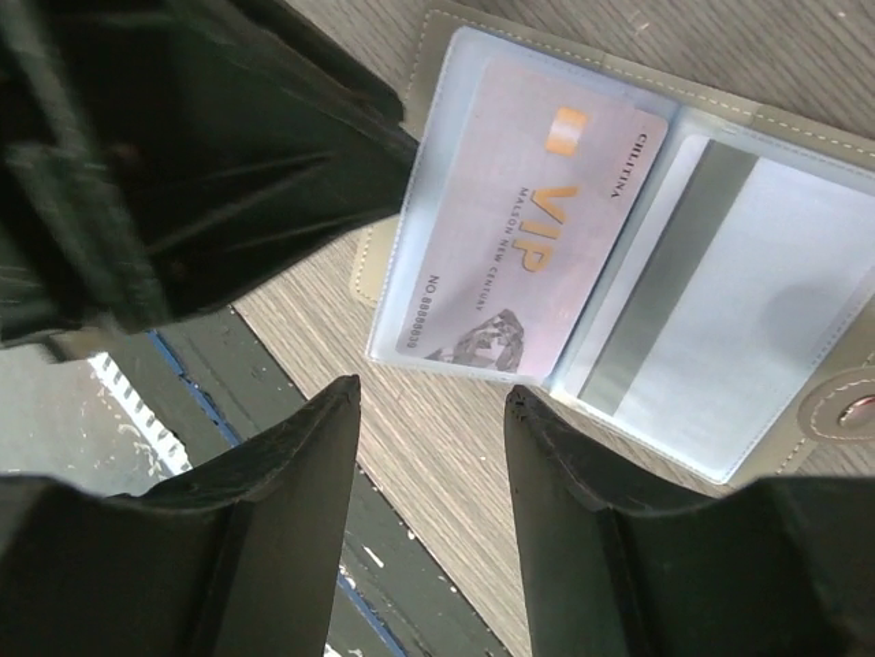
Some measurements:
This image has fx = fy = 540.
so is the thin whitish credit card within 12 centimeters of the fingertips in a straight line or what?
=> yes
Would you say the card holder at (626, 372) sits to the left of the claw?
=> no
Determine whether the thin whitish credit card is down or up from the card holder at (626, 372) in the image.
=> up
